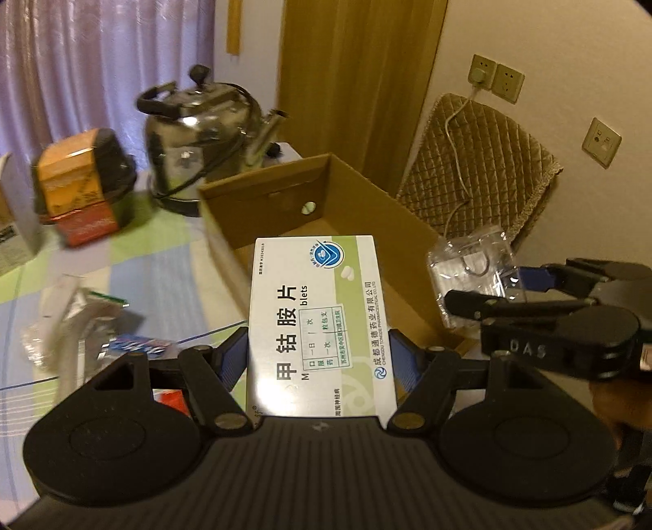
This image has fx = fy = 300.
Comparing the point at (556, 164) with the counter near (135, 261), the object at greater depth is the point at (556, 164).
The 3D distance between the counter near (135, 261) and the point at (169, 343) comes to 18 cm.
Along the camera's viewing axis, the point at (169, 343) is 32 cm out.
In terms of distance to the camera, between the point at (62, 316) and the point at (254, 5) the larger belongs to the point at (254, 5).
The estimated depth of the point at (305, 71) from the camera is 61 cm.
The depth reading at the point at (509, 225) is 64 cm.
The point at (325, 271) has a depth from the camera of 16 cm.
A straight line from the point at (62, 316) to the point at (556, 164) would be 94 cm long.
